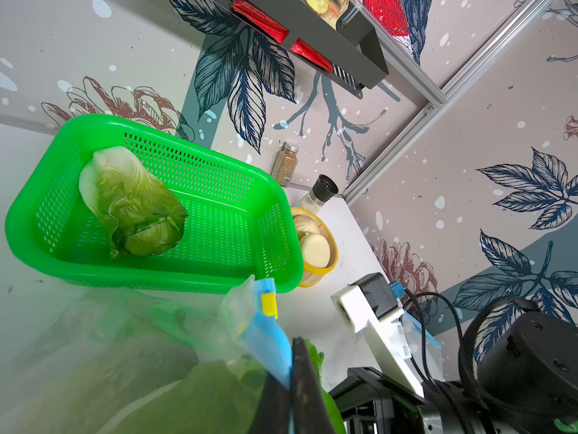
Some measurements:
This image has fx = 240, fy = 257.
the green basket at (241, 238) left/right of gripper - left
fingertip-to-yellow bowl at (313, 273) distance - 16.4 inches
remaining fingertip advance to the green basket - 14.9 inches
